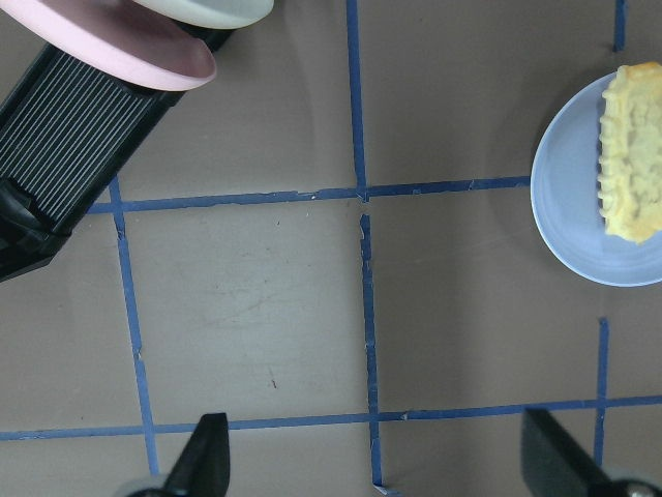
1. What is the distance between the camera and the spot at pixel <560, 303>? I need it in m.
0.484
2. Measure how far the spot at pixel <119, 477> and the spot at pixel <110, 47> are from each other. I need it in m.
0.447
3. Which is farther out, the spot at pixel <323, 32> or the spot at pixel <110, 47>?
spot at pixel <323, 32>
